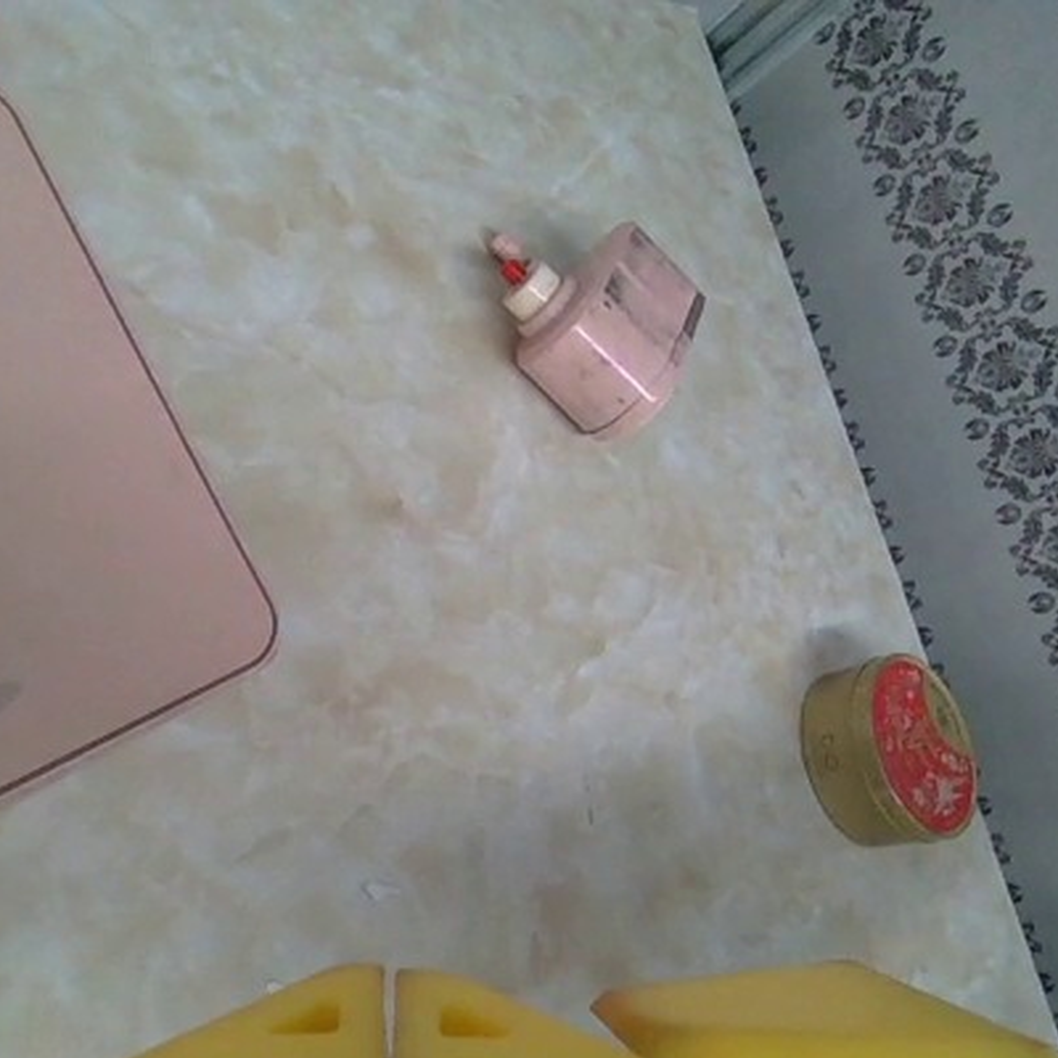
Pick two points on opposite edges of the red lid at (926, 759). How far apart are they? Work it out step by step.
Real size ≈ 9.4 cm
Endpoints: (898, 656), (947, 835)
Apparent size = √((947 − 898)² + (835 − 656)²) = 186 px
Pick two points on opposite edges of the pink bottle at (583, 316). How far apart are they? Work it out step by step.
Real size ≈ 8.9 cm
Endpoints: (525, 372), (658, 246)
Apparent size = √((658 − 525)² + (372 − 246)²) = 183 px
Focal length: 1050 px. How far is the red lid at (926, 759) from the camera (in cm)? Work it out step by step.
Distance from the camera = focal length × real size / apparent size = 1050 × 9.4 / 186 = 53.1 cm
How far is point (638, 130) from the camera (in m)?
0.62
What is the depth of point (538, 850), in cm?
42.1
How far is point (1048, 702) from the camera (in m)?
0.65
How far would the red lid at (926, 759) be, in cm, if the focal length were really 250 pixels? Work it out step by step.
Distance from the camera = focal length × real size / apparent size = 250 × 9.4 / 186 = 12.6 cm
